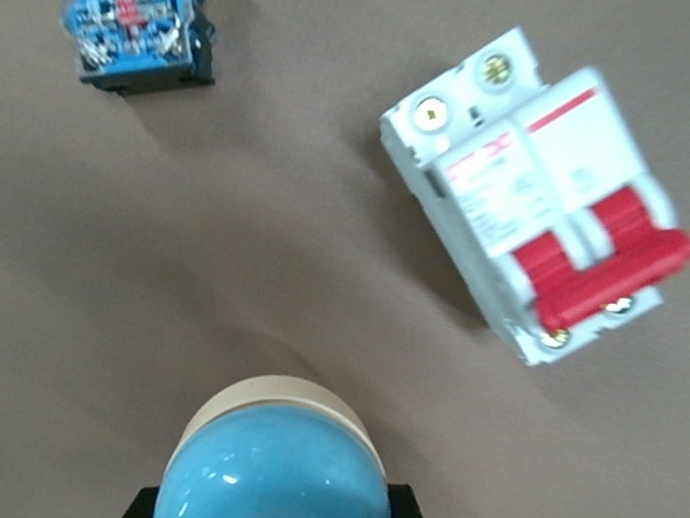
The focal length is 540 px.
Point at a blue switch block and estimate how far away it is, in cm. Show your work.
Location: (132, 31)
Endpoints: (69, 33), (213, 33)
Size in the image = 213 − 69 = 144 px
Actual size ≈ 4.0 cm
Depth = focal length × actual size / size in the image = 540 × 4.0 / 144 = 15.0 cm
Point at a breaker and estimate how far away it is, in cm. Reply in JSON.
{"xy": [532, 210], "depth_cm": 11.0}
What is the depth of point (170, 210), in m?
0.18
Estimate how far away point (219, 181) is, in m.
0.18
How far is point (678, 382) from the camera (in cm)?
17.9
